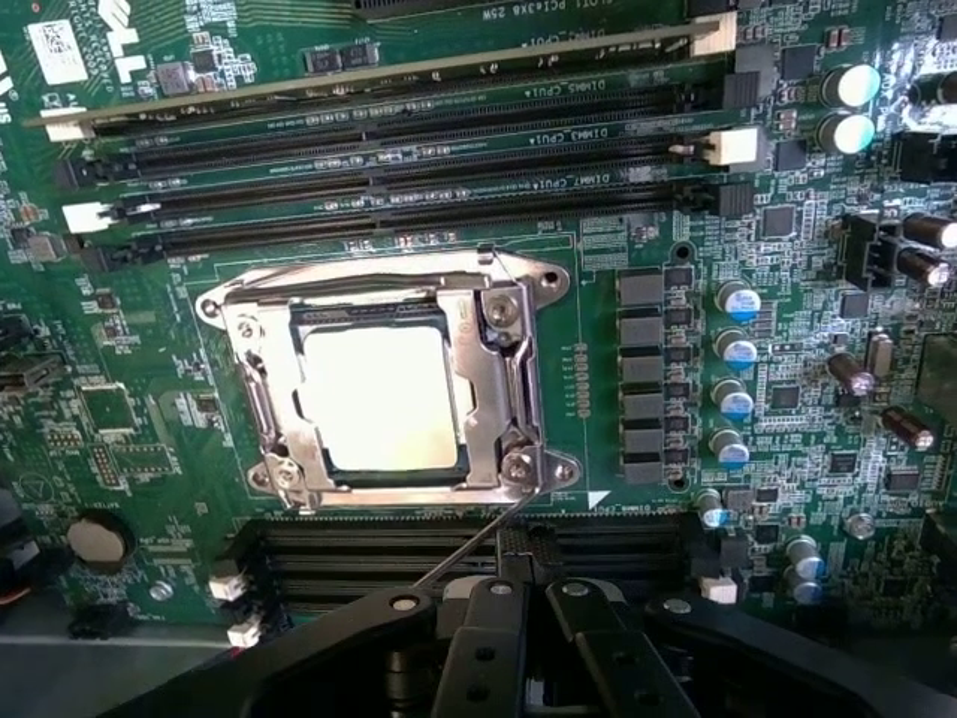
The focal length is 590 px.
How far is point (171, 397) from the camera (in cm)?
17.9
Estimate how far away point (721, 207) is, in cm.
12.0
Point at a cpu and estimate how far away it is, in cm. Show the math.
Position in the image: (383, 397)
Endpoints: (301, 403), (454, 395)
Apparent size = sqrt((454 - 301)^2 + (403 - 395)^2) = 153 px
Physical size: about 4.4 cm
Distance from the camera = focal length * physical size / apparent size = 590 * 4.4 / 153 = 17.0 cm
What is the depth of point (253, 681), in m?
0.078
